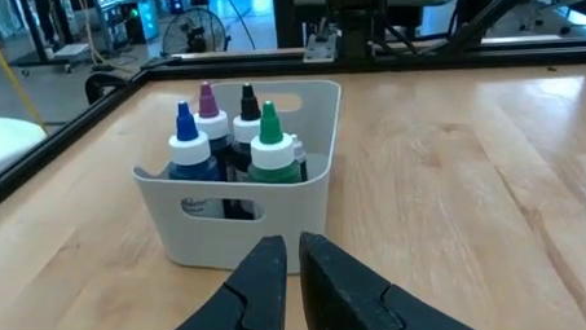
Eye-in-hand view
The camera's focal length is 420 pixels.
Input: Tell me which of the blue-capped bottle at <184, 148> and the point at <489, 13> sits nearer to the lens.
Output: the blue-capped bottle at <184, 148>
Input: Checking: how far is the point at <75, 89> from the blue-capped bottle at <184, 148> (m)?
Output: about 3.449 m
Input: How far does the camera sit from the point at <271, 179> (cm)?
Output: about 26.4 cm
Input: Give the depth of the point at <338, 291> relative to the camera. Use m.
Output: about 0.075 m
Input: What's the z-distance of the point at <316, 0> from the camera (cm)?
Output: about 98.1 cm
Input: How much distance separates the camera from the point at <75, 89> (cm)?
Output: about 322.1 cm
